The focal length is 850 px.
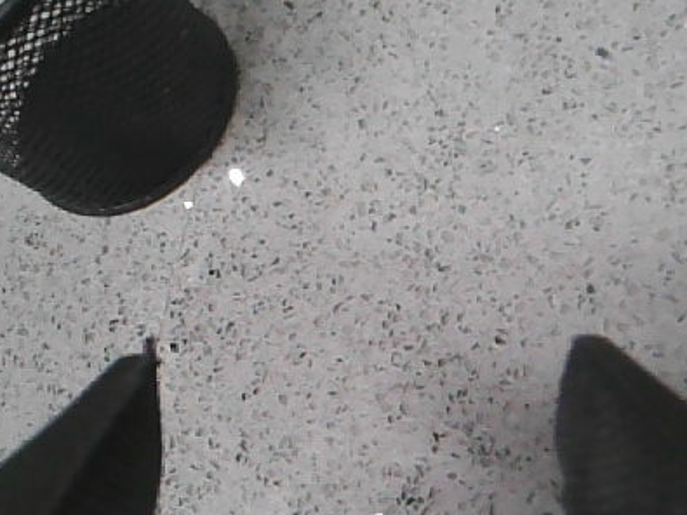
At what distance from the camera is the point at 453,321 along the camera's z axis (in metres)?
0.236

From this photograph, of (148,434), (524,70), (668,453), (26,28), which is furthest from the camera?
(524,70)

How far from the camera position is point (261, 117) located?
0.274 m

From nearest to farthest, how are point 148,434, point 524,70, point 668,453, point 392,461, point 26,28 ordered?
point 668,453, point 148,434, point 26,28, point 392,461, point 524,70

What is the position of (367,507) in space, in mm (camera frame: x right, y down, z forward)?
(6, 64, 229)

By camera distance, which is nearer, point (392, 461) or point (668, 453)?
point (668, 453)

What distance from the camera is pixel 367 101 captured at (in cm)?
26.4

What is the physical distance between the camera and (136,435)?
102 millimetres

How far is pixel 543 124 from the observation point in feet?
0.799

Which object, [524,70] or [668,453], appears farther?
[524,70]

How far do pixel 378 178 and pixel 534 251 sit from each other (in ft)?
0.171

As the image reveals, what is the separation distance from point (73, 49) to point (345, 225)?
0.091 m

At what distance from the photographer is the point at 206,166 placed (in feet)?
0.904

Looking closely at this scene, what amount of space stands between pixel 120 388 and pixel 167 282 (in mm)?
166

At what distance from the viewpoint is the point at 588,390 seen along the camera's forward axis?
0.335ft

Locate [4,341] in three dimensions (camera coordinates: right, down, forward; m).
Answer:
(-0.108, 0.026, 0.279)

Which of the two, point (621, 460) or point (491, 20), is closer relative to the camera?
point (621, 460)

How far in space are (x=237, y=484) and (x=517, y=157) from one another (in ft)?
0.394

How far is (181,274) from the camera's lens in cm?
26.6

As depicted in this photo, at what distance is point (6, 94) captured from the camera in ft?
0.683

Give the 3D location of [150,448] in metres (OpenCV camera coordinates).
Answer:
(-0.024, 0.023, 0.108)

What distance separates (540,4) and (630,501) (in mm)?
195

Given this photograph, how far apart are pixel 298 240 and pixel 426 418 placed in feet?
0.213
